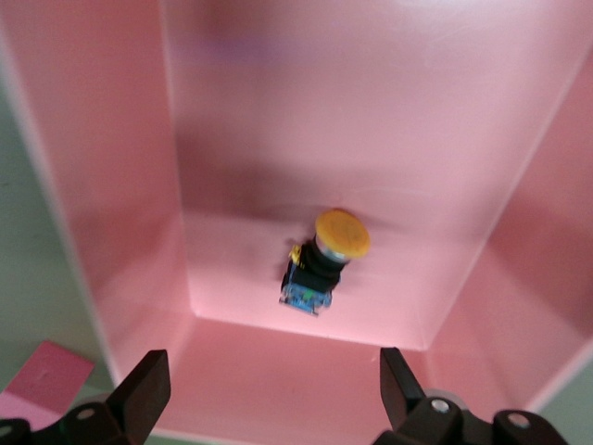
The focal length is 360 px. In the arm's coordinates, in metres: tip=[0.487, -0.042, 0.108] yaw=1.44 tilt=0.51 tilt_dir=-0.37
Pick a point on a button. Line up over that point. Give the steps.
Button: pixel (323, 262)
Where the gripper would land: (301, 219)
Error right in the picture ≈ 0.018 m
Error up in the picture ≈ -0.013 m
Picture right, in the arm's axes = (cos(yaw), sin(yaw)) = (cos(1.44), sin(1.44)) = (0.130, 0.991)
Picture up, in the arm's axes = (-sin(yaw), cos(yaw)) = (-0.991, 0.130)
Move = error right · picture right + error up · picture up = 0.018 · (0.130, 0.991) + (-0.013) · (-0.991, 0.130) = (0.015, 0.016) m
Target = tip + move = (0.487, -0.042) + (0.015, 0.016) = (0.502, -0.026) m
Distance to move = √(0.015² + 0.016²) = 0.022 m
Already lined up (within 0.02 m)? 0.022 ≥ 0.02, so no
